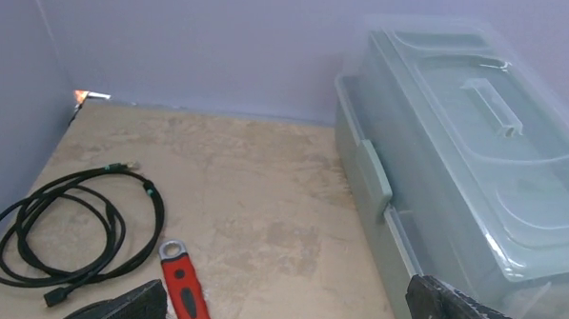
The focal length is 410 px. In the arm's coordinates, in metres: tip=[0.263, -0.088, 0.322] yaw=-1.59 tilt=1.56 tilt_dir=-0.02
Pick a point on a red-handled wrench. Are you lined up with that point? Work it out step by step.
Red-handled wrench: at (192, 315)
Spot straight below the gripper: below the image
Offset right in the image ~ -0.099 m
Offset up in the image ~ 0.132 m
Image right, in the arm's axes = (cos(yaw), sin(yaw)) = (cos(-1.59), sin(-1.59)) = (-0.019, -1.000)
Image up, in the arm's axes = (-sin(yaw), cos(yaw)) = (1.000, -0.019)
Move = offset right * image right + offset up * image up = -0.099 * (-0.019, -1.000) + 0.132 * (1.000, -0.019) = (0.134, 0.096) m
Goal = tip + move = (0.263, -0.088) + (0.134, 0.096) = (0.397, 0.008) m
Length of the move = sqrt(0.134**2 + 0.096**2) = 0.165 m
Lined up (within 0.02 m)? 0.165 >= 0.02, so no
